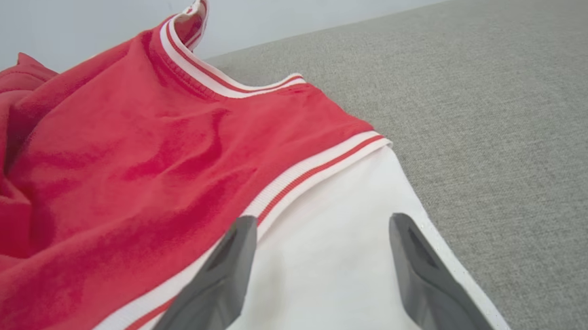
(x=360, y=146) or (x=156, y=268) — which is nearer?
(x=156, y=268)

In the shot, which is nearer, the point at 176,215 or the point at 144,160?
the point at 176,215

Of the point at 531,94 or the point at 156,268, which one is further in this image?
the point at 531,94

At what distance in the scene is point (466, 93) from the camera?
0.19 metres

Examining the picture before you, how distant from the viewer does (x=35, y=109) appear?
0.762 ft

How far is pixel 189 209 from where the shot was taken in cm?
15.5

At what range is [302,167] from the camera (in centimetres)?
16.0

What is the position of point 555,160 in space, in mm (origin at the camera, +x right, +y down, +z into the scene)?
(118, -3, 137)

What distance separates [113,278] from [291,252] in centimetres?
7.4

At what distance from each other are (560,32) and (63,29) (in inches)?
24.55

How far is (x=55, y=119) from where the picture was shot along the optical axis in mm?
226

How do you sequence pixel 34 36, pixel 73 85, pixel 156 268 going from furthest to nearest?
pixel 34 36 > pixel 73 85 > pixel 156 268

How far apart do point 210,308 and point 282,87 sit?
169 millimetres

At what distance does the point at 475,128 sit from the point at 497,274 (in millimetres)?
86

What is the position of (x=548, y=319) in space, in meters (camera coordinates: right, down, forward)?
(0.082, 0.049, 0.091)

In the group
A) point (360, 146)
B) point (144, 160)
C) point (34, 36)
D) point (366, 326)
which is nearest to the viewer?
point (366, 326)

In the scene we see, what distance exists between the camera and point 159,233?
0.15 m

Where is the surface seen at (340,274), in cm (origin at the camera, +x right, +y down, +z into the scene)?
(1.8, 4.1, 12.0)

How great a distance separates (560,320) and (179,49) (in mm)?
254

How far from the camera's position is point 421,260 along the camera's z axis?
0.271ft

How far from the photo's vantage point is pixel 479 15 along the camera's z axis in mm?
292

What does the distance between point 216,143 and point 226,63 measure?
0.16 m

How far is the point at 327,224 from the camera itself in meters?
0.14
